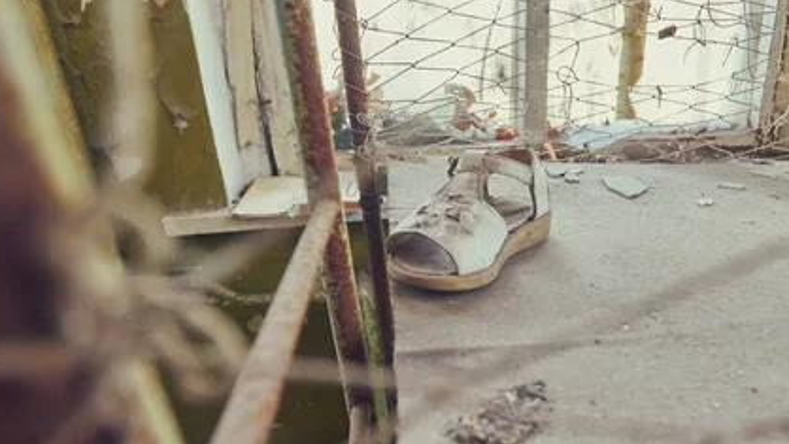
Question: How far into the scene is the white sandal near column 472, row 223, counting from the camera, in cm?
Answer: Its depth is about 80.1 cm.

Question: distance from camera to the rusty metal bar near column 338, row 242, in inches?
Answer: Around 28.3 in.

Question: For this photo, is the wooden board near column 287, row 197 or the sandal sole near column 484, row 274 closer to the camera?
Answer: The sandal sole is nearer the lens.

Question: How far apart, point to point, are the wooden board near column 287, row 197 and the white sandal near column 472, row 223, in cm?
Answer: Around 42.3 cm.

